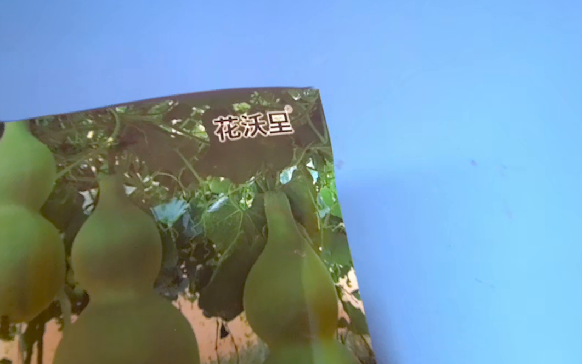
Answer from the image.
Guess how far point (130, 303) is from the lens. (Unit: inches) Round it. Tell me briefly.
It's roughly 4 in from the lens.

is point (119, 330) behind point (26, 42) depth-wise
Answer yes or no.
no

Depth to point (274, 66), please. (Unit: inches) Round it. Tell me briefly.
It's 6 in away.

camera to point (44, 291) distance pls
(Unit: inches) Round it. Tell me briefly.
4 in.

